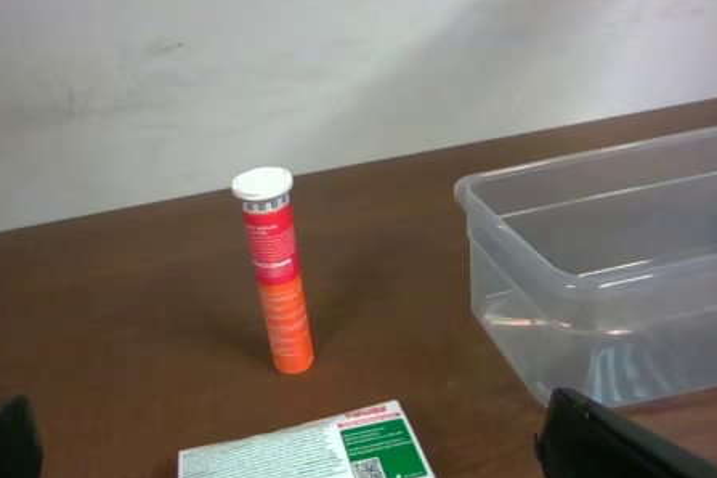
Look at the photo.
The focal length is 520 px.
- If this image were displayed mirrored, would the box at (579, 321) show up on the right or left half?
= left
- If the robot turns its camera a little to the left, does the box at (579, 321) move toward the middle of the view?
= no
